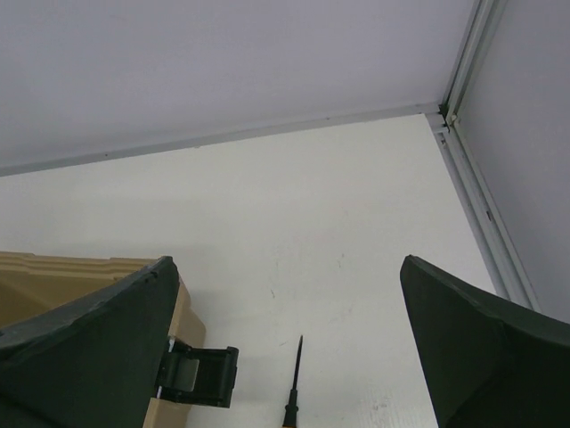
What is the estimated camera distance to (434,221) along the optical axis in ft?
1.811

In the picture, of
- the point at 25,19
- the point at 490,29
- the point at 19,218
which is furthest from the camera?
the point at 19,218

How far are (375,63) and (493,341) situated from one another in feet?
1.935

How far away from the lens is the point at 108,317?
94 millimetres

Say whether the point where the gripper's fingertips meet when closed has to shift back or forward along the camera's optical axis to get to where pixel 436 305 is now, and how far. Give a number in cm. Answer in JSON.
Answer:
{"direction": "back", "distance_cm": 3.7}

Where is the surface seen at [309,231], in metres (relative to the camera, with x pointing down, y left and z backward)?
(0.026, -0.036, -0.565)

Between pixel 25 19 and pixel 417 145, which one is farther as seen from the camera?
pixel 417 145

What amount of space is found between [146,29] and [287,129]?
0.874 ft

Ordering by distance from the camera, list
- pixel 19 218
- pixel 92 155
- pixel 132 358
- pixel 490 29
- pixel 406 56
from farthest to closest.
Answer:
pixel 92 155 → pixel 19 218 → pixel 406 56 → pixel 490 29 → pixel 132 358

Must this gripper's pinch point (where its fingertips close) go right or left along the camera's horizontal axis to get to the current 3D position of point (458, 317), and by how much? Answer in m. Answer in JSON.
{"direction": "right", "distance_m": 0.042}

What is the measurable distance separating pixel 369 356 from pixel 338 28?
0.444 meters

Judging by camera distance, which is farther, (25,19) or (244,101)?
(244,101)

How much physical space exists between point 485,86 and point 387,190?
21.1 centimetres

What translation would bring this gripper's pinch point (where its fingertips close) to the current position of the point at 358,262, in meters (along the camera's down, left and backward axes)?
(0.048, -0.100, -0.382)

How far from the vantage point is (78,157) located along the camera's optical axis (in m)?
0.698

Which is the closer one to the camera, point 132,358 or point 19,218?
point 132,358

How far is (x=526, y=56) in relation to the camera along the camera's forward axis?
0.465m

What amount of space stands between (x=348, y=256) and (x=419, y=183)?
6.61 inches

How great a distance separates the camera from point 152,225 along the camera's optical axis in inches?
23.71

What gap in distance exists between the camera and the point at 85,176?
67.4 cm

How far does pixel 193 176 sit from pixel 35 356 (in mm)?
594

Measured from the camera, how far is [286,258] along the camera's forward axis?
1.796 ft

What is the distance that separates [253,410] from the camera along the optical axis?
45.1cm

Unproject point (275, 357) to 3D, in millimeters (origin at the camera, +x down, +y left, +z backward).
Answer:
(179, 11, -479)

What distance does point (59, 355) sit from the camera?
7.4cm

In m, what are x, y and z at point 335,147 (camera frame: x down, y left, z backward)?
(-0.111, -0.085, -0.644)

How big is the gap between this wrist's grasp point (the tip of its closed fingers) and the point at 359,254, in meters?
0.403
